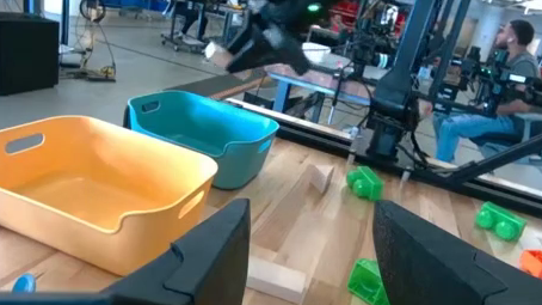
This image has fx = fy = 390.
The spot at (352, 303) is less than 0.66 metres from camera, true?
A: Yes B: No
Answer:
A: Yes
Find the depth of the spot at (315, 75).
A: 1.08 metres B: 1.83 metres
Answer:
B: 1.83 metres
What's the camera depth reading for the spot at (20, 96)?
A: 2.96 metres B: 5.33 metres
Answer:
A: 2.96 metres
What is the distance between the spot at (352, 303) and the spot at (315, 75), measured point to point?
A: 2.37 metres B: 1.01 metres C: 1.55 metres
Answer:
C: 1.55 metres
